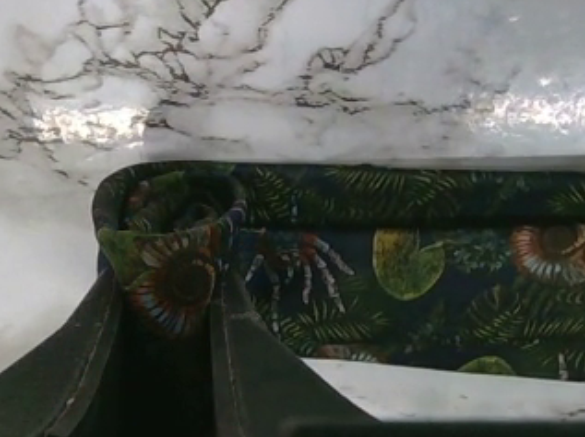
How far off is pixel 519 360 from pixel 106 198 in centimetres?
11.6

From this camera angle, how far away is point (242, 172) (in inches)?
7.21

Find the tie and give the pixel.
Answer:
(456, 283)

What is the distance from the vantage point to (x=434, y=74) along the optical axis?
176 mm

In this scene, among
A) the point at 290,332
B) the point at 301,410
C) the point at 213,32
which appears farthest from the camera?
the point at 290,332

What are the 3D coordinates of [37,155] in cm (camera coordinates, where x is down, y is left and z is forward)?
(-1.7, 6.8, 18.7)

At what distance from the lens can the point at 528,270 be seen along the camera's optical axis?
0.185 metres

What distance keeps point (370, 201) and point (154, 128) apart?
5.8 centimetres

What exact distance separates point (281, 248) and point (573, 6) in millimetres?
88

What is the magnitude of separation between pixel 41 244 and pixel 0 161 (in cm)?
2.6

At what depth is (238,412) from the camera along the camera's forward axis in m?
0.078

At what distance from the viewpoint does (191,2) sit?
0.169 meters

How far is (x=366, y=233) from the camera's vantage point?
186mm

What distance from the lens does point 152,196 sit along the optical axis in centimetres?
16.6

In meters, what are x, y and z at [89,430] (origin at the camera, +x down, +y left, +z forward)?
(0.023, 0.022, 0.077)

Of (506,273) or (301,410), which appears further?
(506,273)

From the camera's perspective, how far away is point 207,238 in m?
0.123

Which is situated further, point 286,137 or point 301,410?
point 286,137
